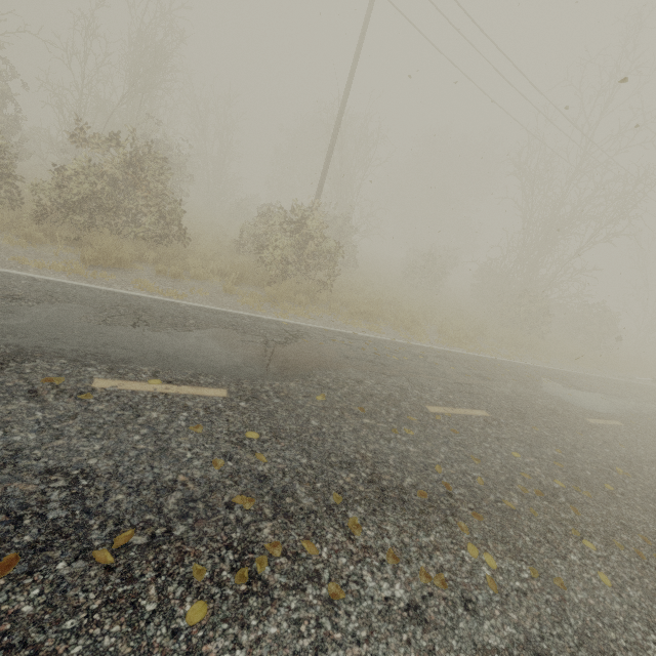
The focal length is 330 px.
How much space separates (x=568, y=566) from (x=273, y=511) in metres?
3.26

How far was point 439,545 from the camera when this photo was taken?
10.6 feet

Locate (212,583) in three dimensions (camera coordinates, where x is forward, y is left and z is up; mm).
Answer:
(2336, 821, -1821)

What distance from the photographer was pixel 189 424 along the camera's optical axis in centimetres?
365

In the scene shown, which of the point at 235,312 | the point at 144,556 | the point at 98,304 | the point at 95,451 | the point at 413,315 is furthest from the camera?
the point at 413,315

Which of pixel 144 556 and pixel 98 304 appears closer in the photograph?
pixel 144 556

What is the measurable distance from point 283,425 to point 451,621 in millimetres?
2439

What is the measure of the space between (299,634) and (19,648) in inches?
62.4

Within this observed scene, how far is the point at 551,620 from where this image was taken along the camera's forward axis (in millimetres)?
2916

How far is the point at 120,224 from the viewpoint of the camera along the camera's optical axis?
11117mm

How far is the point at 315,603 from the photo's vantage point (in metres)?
2.43

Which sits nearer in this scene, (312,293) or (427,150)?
(312,293)

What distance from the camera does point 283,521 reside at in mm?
2943

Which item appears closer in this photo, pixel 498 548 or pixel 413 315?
pixel 498 548

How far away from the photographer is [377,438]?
4531mm

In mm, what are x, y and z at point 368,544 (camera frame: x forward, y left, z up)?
(3004, -371, -1985)

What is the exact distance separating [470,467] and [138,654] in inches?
161

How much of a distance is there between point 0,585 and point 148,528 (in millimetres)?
806

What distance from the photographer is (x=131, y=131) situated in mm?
10062

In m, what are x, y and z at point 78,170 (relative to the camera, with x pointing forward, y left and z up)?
(8.91, 6.78, 4.28)

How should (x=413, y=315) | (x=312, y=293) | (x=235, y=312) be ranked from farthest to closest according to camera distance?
(x=413, y=315) > (x=312, y=293) > (x=235, y=312)

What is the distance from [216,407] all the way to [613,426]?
369 inches

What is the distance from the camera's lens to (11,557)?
2100 mm
